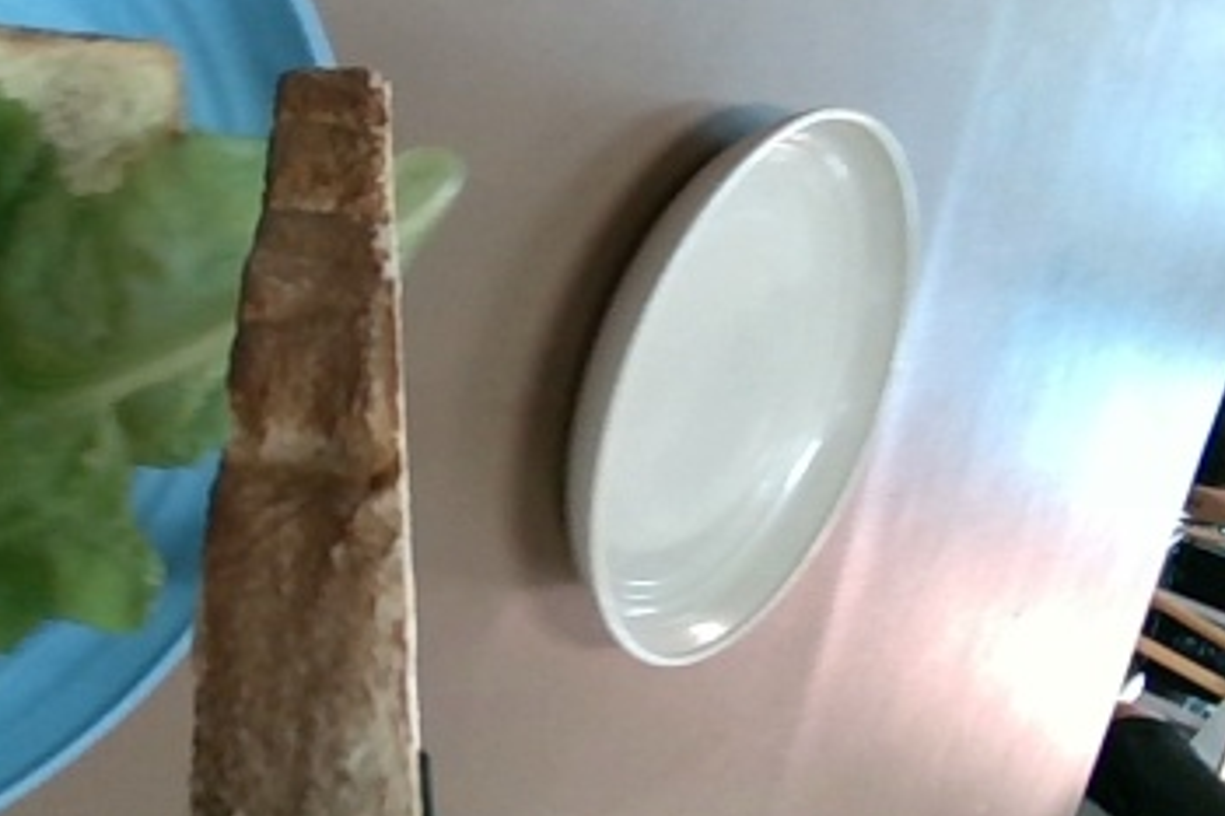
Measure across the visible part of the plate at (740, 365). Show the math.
True span ≈ 19.2 cm
Edge pixels: (643, 655), (824, 110)
Apparent span = √((824 − 643)² + (655 − 110)²) = 574 px
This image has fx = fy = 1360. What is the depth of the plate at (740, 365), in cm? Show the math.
Depth = focal length × true span ÷ apparent span = 1360 × 19.2 ÷ 574 = 45.5 cm
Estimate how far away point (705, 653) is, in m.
0.486
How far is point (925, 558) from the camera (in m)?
0.722
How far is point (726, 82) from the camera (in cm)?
43.1
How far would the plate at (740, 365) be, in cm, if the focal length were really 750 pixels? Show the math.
Depth = focal length × true span ÷ apparent span = 750 × 19.2 ÷ 574 = 25.1 cm
